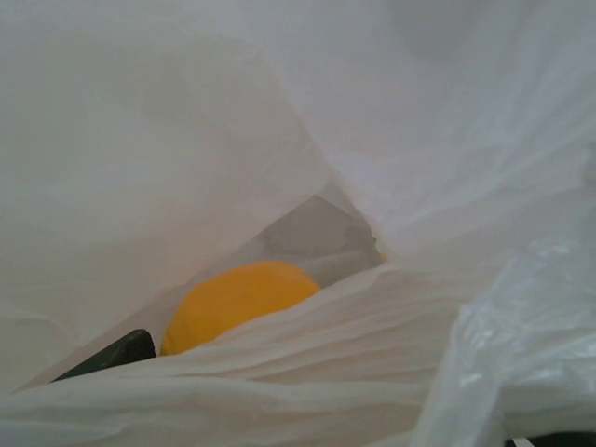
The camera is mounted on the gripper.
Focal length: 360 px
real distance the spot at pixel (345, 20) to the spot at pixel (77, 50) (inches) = 9
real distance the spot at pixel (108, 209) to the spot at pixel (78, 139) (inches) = 2
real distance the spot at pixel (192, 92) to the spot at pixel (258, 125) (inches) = 2
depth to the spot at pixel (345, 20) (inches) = 13
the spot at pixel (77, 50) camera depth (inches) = 9
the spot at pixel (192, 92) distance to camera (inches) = 10
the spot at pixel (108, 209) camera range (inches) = 8
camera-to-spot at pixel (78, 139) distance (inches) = 8
